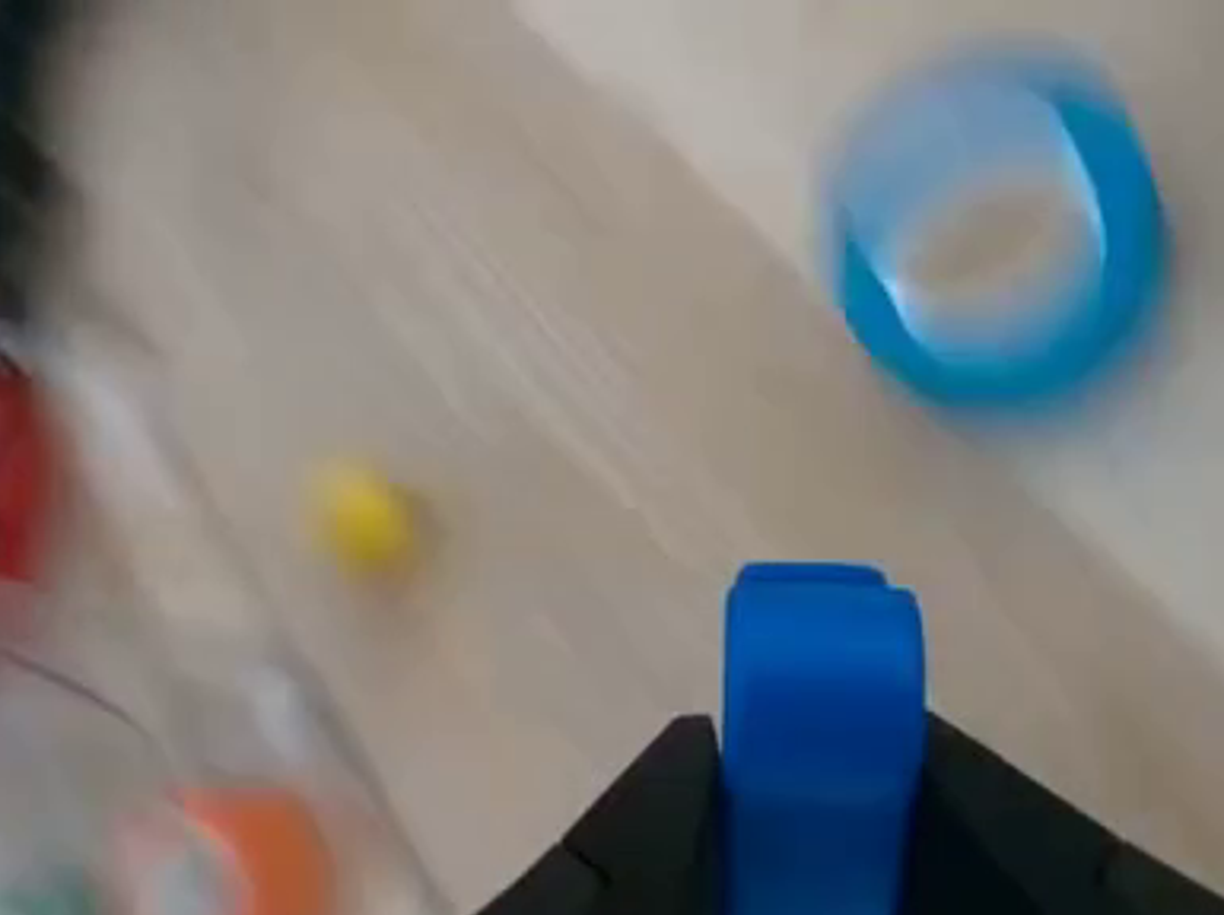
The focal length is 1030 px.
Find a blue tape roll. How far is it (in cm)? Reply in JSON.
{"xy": [999, 115], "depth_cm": 19.6}
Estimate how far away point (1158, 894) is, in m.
0.066
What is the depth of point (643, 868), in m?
0.070
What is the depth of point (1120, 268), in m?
0.185
